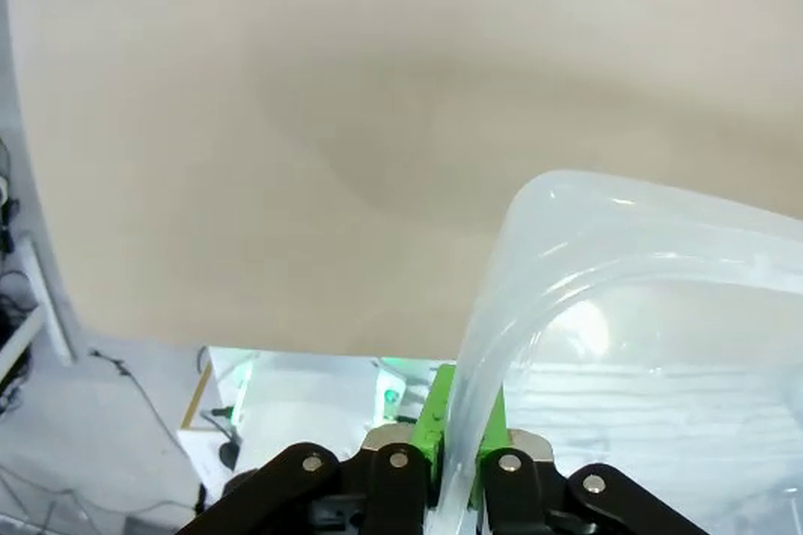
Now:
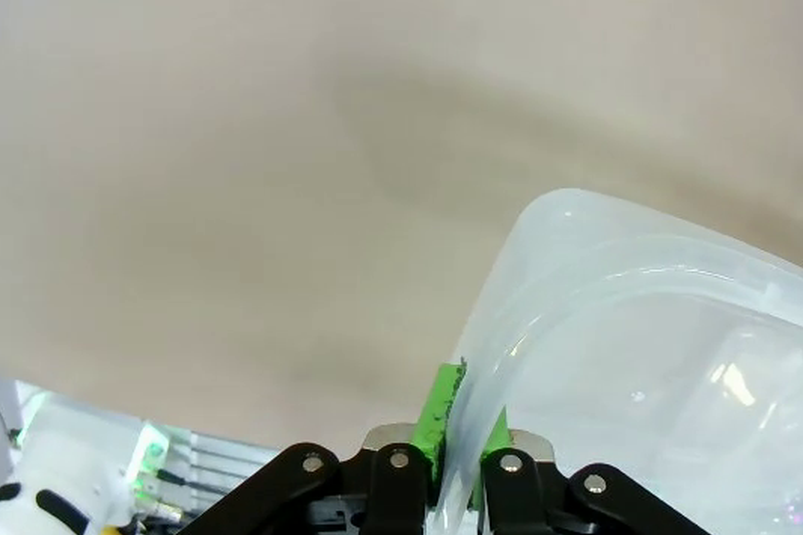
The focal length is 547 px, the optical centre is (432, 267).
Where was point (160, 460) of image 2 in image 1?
[396, 406]
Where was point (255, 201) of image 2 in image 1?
[573, 77]
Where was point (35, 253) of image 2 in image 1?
[277, 185]
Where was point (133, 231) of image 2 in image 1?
[419, 132]
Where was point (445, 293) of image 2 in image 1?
[758, 161]
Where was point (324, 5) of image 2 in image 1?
out of view
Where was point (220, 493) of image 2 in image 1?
hidden
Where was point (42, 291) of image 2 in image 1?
[289, 230]
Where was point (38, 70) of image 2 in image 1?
out of view
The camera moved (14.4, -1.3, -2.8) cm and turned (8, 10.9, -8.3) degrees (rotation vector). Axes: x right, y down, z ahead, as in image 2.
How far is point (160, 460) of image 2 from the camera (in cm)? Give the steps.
In image 1: (396, 406)
Lens distortion: too large to triangulate
Estimated depth ≈ 55.1 cm
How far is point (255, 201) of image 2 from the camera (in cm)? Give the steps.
In image 1: (573, 77)
Lens distortion: too large to triangulate
Estimated depth ≈ 33.0 cm
